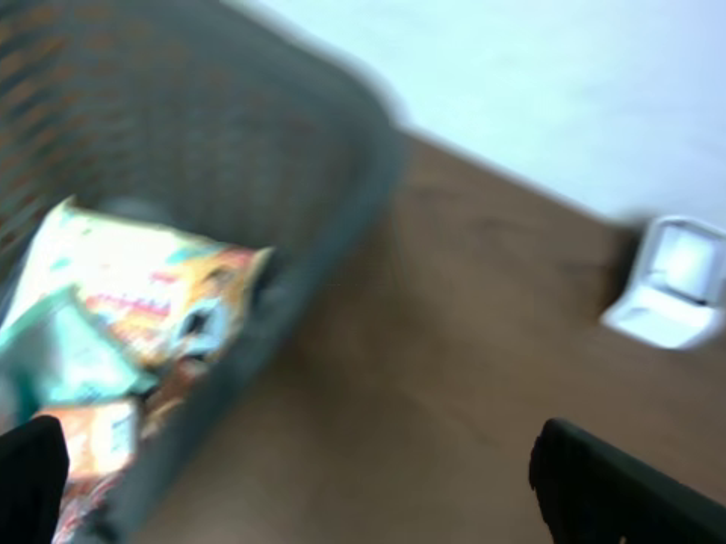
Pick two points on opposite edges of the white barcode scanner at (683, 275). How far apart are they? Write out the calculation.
Real span ≈ 13.7 cm
Edges: (653, 343), (706, 225)
Span in pixels = √((706 − 653)² + (343 − 225)²) = 129 px
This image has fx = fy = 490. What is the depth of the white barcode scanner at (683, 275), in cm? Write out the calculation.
Depth = focal length × real span / span in pixels = 490 × 13.7 / 129 = 52.0 cm
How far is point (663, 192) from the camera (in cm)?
56.8
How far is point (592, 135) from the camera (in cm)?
55.5
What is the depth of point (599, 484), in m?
0.074
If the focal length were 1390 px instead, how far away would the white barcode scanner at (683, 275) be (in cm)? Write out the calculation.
Depth = focal length × real span / span in pixels = 1390 × 13.7 / 129 = 147.6 cm
